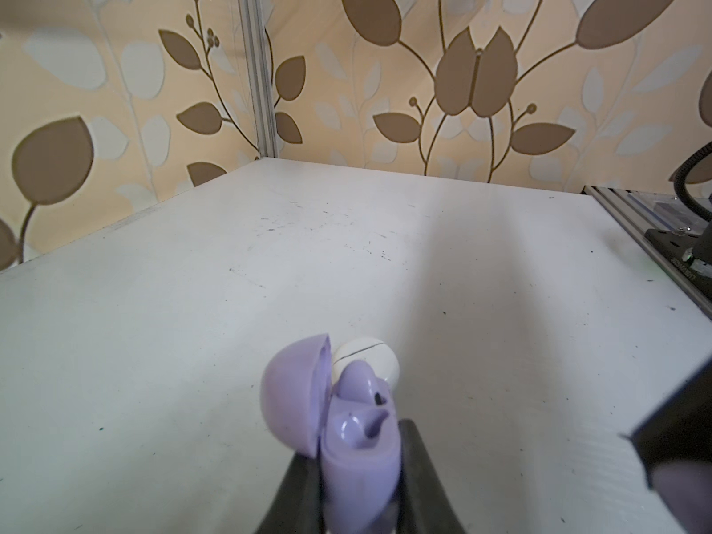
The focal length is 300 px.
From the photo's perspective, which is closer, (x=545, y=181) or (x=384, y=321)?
(x=384, y=321)

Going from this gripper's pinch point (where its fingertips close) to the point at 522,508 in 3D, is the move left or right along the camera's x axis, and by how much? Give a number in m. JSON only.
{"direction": "right", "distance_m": 0.088}

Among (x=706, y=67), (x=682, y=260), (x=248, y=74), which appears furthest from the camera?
(x=248, y=74)

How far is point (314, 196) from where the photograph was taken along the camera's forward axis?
525mm

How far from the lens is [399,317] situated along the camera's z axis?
277 millimetres

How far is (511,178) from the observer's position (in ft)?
2.103

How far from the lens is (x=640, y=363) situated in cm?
23.5

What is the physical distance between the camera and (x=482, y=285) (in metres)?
0.318

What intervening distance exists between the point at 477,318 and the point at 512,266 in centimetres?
11.1

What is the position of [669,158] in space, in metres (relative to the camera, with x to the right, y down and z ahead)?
(0.582, -0.188, 0.538)

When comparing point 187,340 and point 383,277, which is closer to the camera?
point 187,340

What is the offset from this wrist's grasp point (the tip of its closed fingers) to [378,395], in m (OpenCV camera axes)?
(0.006, -0.011, 0.003)

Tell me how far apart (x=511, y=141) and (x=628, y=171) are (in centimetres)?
22.4

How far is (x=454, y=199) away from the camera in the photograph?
518 millimetres

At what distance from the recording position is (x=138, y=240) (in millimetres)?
390

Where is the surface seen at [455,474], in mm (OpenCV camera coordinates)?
(57, 111, 171)

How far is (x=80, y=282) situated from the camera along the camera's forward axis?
317mm

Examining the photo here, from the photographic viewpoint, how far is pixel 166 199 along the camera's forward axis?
538mm

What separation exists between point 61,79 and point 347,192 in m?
0.395

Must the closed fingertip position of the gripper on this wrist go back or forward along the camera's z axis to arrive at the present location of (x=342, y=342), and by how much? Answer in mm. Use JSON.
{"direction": "forward", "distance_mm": 157}

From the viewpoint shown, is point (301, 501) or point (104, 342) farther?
point (104, 342)

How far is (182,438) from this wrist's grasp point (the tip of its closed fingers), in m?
0.151

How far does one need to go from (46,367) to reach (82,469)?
10.3 centimetres

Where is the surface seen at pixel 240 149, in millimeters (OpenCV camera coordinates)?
(-266, -253, 694)

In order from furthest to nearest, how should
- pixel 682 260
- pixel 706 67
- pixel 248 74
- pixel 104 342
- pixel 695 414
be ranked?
pixel 248 74 > pixel 706 67 > pixel 682 260 > pixel 104 342 > pixel 695 414

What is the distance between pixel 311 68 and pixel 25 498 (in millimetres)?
740

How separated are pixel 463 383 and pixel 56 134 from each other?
1.755 ft
